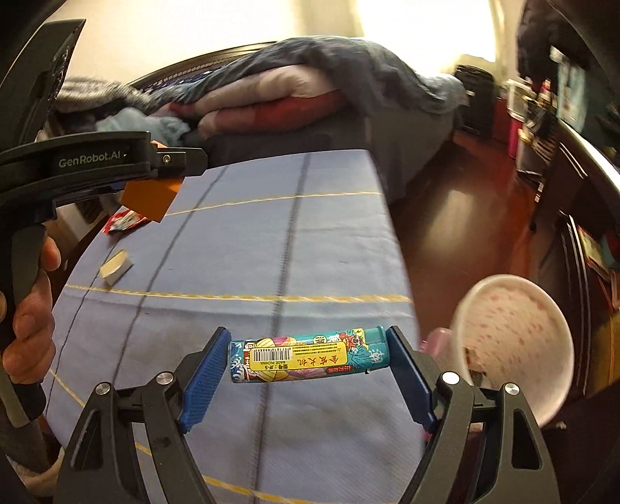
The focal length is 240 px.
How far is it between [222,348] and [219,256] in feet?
0.556

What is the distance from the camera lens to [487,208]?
986mm

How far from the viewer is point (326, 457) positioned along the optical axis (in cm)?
11.2

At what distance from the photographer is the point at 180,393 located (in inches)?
2.47

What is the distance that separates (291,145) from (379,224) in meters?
0.380

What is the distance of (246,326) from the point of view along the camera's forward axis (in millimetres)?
186

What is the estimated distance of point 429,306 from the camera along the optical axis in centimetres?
71.6

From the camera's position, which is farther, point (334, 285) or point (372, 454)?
point (334, 285)

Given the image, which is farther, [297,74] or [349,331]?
[297,74]

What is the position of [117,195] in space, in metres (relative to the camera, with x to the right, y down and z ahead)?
(-0.591, -0.222, 0.543)

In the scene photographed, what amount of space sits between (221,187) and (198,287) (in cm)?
21.5

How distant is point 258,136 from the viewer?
0.562m

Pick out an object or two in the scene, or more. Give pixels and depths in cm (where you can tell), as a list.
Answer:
- lighter (310, 358): 10.1 cm
- white bin (515, 341)

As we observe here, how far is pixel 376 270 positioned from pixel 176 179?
0.171m

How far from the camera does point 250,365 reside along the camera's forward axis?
100 millimetres

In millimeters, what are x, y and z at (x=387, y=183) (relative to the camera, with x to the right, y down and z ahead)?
(276, -282, 737)

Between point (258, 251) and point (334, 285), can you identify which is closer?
point (334, 285)

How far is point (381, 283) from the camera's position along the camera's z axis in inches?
7.59
